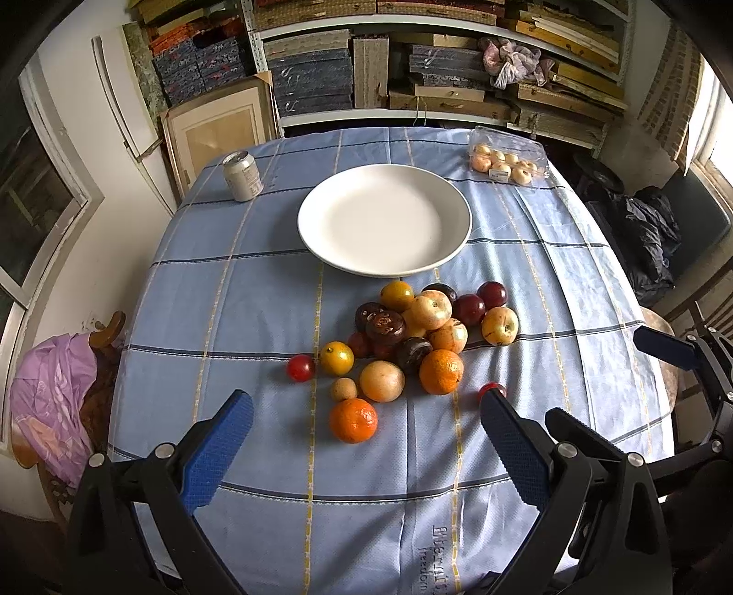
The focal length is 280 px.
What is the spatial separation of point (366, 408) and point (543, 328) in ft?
0.826

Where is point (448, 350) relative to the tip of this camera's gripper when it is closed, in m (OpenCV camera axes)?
(0.083, 0.006, 0.150)

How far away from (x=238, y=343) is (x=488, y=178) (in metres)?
0.532

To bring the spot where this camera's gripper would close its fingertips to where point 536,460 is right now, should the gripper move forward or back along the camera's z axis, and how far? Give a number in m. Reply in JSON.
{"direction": "back", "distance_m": 0.065}

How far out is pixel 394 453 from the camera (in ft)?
0.865

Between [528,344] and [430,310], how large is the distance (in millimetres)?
147

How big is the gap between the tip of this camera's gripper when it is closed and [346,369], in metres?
0.166

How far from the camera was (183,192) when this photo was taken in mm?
1265

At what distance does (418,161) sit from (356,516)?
1.968ft

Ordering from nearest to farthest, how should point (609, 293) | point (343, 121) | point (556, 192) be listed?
point (609, 293)
point (556, 192)
point (343, 121)

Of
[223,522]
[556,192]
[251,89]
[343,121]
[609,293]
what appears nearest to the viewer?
[223,522]

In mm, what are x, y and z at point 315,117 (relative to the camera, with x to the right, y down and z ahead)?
(-264, -981, 1157)

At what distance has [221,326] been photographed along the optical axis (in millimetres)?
348

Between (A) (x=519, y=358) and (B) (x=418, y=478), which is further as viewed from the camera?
(A) (x=519, y=358)

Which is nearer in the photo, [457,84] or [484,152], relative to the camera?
[484,152]

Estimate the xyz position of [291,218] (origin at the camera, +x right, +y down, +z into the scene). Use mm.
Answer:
(-130, -157, 443)

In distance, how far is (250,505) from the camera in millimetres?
236

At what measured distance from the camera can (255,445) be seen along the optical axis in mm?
271

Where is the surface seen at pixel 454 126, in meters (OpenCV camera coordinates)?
(0.435, -0.941, 1.153)

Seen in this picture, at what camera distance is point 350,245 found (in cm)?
39.4

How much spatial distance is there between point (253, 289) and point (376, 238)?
19.1cm

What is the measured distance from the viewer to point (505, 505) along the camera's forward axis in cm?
22.1

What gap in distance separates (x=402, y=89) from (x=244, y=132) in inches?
32.49

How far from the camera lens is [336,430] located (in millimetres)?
250

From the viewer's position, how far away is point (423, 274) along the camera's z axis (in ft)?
1.215

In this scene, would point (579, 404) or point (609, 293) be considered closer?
point (579, 404)

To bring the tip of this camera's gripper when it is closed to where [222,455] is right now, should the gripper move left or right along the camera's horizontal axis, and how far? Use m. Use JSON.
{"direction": "left", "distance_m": 0.053}
